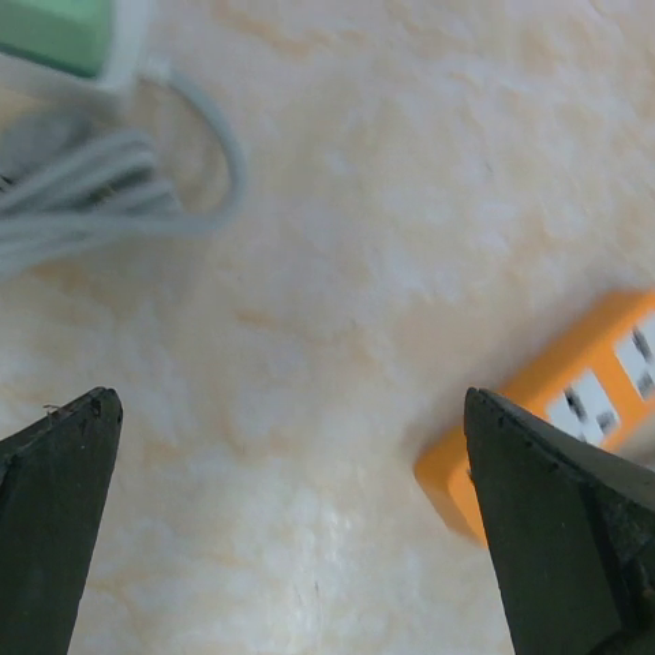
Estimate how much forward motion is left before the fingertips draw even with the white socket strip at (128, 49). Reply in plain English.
Measured along the approach axis, the fingertips are short of the white socket strip at (128, 49) by 14.9 cm.
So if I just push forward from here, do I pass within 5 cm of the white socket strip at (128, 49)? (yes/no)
no
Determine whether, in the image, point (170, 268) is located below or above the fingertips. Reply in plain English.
Point (170, 268) appears above the fingertips in the image.
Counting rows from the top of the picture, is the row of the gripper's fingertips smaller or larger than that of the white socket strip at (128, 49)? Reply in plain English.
The row number is larger for the gripper's fingertips.
